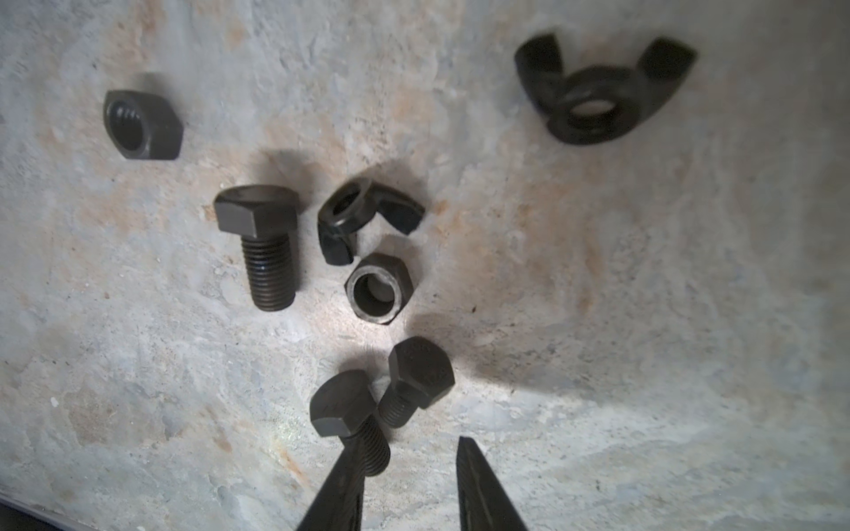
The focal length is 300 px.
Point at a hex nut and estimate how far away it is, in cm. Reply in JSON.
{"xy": [376, 295], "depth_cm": 10.9}
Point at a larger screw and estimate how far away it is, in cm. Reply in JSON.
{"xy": [341, 402], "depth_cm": 11.0}
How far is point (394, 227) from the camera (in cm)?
10.4
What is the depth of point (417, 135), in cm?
9.2
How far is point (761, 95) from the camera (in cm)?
7.1
